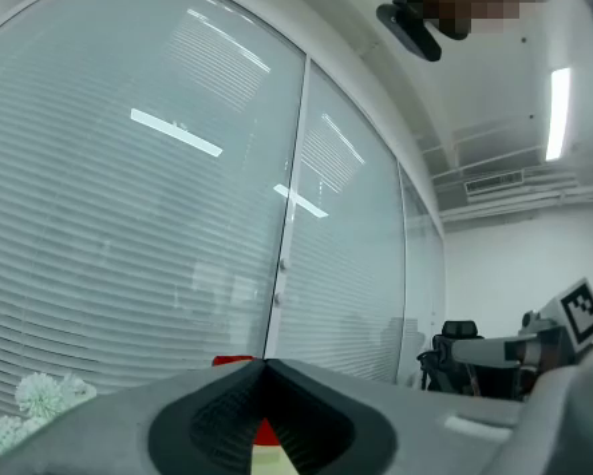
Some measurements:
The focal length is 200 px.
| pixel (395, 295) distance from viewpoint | 1131 millimeters |
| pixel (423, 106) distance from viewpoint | 2030 millimeters |
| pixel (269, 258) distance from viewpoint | 537 millimeters |
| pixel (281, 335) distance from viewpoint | 513 millimeters |
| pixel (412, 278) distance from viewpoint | 1424 millimeters |
